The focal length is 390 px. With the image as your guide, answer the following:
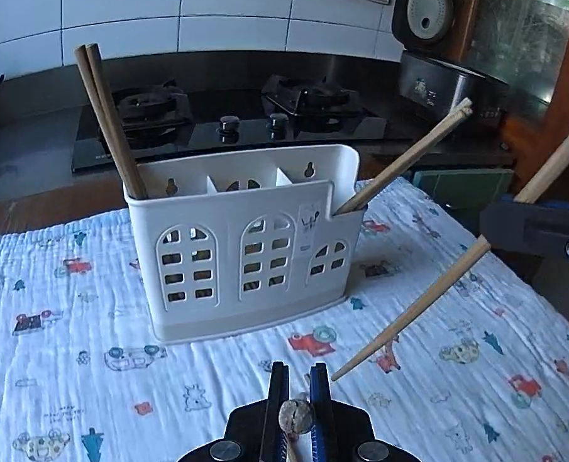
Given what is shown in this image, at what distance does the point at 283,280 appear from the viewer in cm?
32.5

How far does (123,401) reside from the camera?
262 millimetres

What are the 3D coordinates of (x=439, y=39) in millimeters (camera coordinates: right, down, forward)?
(497, -647, 1096)

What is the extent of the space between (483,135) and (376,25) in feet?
1.708

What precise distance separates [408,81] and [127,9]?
2.643 ft

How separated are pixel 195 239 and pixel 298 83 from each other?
846 millimetres

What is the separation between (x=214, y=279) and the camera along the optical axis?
296 millimetres

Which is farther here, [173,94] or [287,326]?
[173,94]

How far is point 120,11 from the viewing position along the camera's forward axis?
33.69 inches

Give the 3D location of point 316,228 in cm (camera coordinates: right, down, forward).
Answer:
(2.5, -0.2, 30.7)

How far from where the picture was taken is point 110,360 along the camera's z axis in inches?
11.61

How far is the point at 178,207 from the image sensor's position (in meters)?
0.249

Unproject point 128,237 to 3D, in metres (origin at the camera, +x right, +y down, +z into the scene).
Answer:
(-0.186, 0.005, 0.437)

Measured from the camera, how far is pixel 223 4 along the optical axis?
0.961 meters

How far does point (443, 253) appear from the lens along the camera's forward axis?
0.475m

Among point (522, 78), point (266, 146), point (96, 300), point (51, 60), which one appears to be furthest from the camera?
point (522, 78)

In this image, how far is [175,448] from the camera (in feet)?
0.774

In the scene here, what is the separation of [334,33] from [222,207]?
43.07 inches

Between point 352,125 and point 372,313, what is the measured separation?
2.115ft

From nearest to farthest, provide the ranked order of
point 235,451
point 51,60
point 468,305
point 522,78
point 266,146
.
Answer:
point 235,451 → point 468,305 → point 266,146 → point 51,60 → point 522,78

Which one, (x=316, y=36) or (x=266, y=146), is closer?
(x=266, y=146)

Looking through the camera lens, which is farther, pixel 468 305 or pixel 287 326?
pixel 468 305

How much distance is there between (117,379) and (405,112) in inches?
41.82
